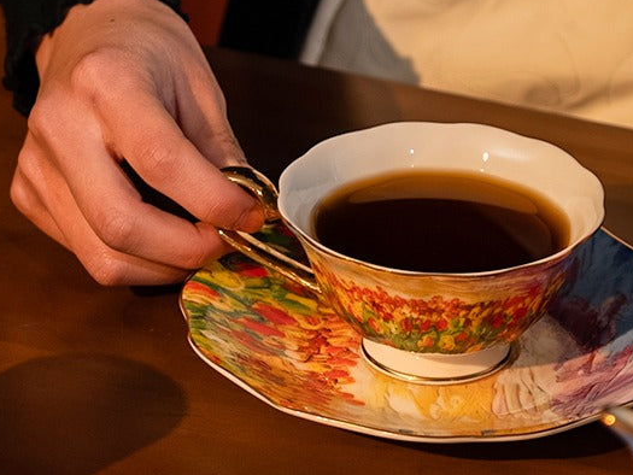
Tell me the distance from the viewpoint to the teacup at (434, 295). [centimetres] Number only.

61.8

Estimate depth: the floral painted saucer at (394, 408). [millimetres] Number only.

629

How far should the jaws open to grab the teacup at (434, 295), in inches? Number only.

4.6

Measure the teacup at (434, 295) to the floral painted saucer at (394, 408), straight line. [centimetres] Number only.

3.9

